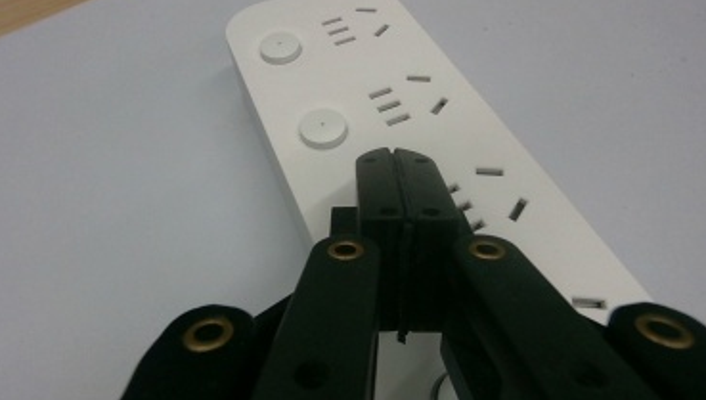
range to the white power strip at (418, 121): 13.1cm.
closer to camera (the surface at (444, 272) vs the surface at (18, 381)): The surface at (444, 272).
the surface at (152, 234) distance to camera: 15.3cm.
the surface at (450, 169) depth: 12.0cm.
